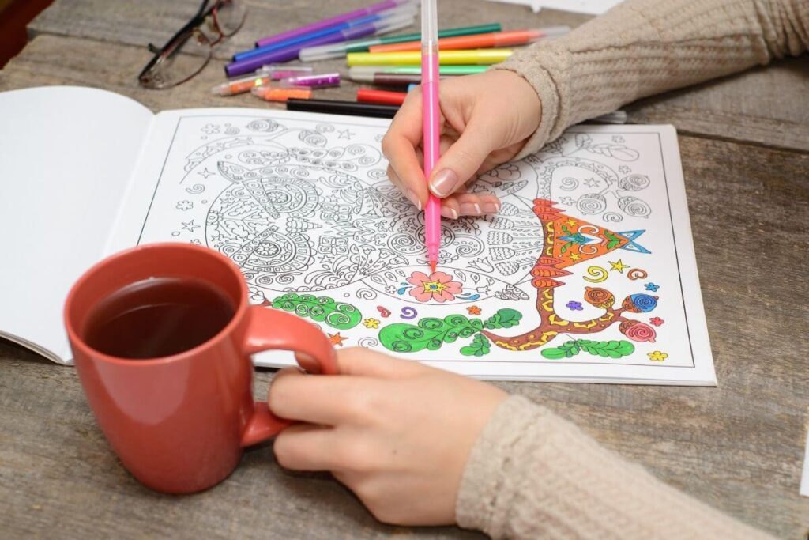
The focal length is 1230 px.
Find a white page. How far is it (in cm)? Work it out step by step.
Position in the image: (489, 263)
Opposite edges: (137, 182), (699, 296)
Span in the image = √((699 − 137)² + (296 − 182)²) = 573 px
Actual span ≈ 30.2 cm
Distance from the camera = focal length × actual span ÷ span in the image = 1230 × 30.2 ÷ 573 = 64.8 cm
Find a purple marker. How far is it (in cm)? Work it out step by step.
Position in the image: (318, 40)
Opposite edges: (225, 71), (411, 16)
Span in the image = √((411 − 225)² + (71 − 16)²) = 194 px
Actual span ≈ 12.0 cm
Distance from the camera = focal length × actual span ÷ span in the image = 1230 × 12.0 ÷ 194 = 76.1 cm
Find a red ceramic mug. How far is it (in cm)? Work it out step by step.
Position in the image: (189, 384)
Opposite edges: (147, 246), (215, 481)
Span in the image = √((215 − 147)² + (481 − 246)²) = 245 px
Actual span ≈ 10.2 cm
Distance from the camera = focal length × actual span ÷ span in the image = 1230 × 10.2 ÷ 245 = 51.2 cm
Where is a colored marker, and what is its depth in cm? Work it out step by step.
Position in the image: (478, 40)
Opposite edges: (370, 50), (569, 31)
Span in the image = √((569 − 370)² + (50 − 31)²) = 200 px
Actual span ≈ 12.4 cm
Distance from the camera = focal length × actual span ÷ span in the image = 1230 × 12.4 ÷ 200 = 76.3 cm
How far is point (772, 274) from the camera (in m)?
0.631
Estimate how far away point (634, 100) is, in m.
0.734
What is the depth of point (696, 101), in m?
0.739
